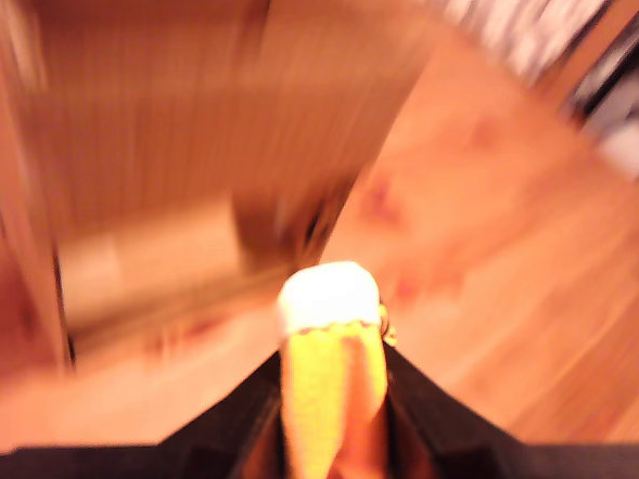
### Which is farther out, the footbag located at (330, 385) or the brown tower located at (182, 141)?
brown tower

### Which is farther out, the spot at pixel (160, 406) or the spot at pixel (450, 287)?
spot at pixel (450, 287)

### Which is farther out, the spot at pixel (327, 93) or the spot at pixel (397, 143)?
spot at pixel (397, 143)

